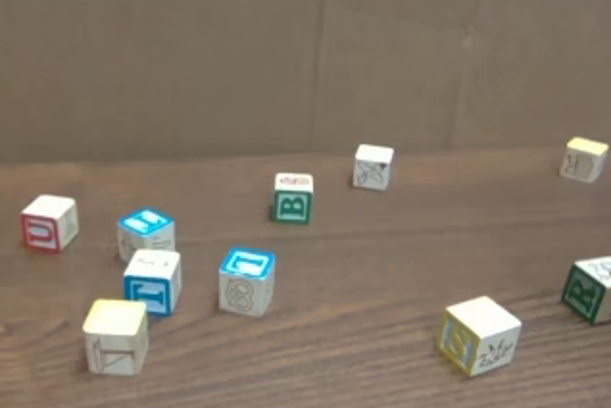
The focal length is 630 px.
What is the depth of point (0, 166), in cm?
61.3
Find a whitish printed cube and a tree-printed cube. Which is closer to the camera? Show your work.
Whitish printed cube: at (479, 337), depth ≈ 33.8 cm
Tree-printed cube: at (602, 293), depth ≈ 38.5 cm
Comparison: 33.8 < 38.5
Closer: whitish printed cube
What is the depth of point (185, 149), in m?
0.640
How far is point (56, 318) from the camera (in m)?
0.398
